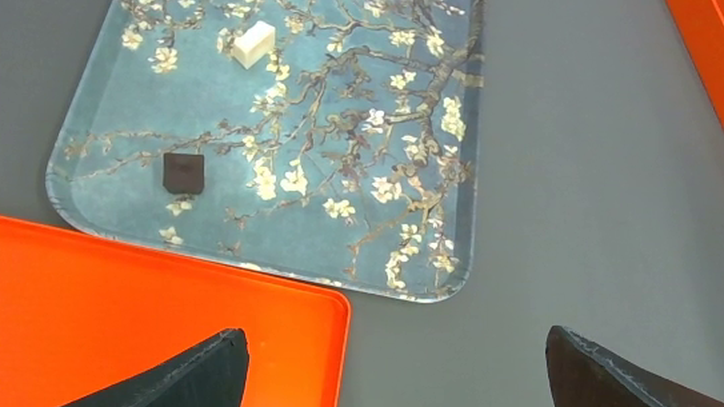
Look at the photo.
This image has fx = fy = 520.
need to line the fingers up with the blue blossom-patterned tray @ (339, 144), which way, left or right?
left

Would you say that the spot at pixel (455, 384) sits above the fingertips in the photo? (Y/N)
N

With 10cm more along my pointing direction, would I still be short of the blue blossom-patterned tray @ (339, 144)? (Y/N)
Y

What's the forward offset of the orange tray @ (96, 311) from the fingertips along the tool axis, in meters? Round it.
approx. 0.11m

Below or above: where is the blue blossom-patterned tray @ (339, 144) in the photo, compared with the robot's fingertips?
above

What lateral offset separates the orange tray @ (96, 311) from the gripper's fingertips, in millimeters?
left 192mm

